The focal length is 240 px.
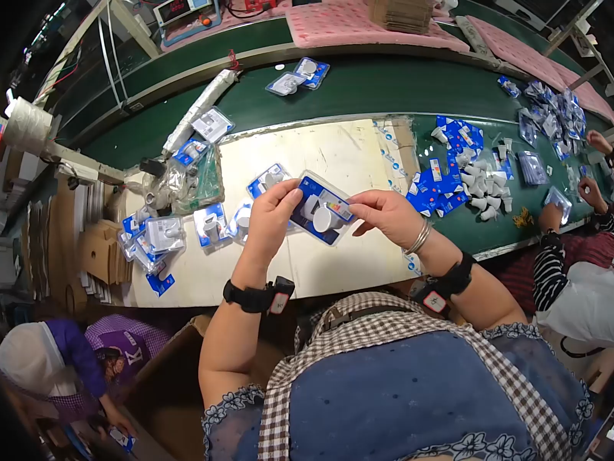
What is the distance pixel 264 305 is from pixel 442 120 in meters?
0.625

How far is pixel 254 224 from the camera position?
1.033 feet

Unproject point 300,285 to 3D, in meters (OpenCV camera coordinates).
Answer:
(-0.014, 0.120, 0.508)

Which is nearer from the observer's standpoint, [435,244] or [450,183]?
[435,244]

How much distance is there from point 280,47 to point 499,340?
0.777 meters

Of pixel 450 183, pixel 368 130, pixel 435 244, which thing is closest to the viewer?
pixel 435 244

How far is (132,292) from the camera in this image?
540 mm

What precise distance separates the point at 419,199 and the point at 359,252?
7.53 inches

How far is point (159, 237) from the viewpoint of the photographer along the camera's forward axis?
19.45 inches

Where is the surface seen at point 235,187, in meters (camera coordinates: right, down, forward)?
(-0.172, -0.102, 0.538)

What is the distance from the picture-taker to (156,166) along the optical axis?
1.545ft

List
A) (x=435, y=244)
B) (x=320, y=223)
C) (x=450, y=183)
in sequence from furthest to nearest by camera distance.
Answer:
(x=450, y=183), (x=320, y=223), (x=435, y=244)

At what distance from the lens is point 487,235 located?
491 millimetres

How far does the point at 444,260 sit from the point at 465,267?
0.121 ft

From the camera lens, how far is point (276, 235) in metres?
0.317

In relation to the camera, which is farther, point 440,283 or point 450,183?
point 450,183

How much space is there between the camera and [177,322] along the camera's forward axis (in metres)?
0.676

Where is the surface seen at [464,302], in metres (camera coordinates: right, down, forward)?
(0.223, 0.105, 0.270)

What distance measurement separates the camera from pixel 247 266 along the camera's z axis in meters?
0.312

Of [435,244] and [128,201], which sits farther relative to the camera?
[128,201]

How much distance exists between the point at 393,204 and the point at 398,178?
10.19 inches

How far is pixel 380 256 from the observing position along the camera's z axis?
50.5cm

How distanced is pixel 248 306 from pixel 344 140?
0.423m
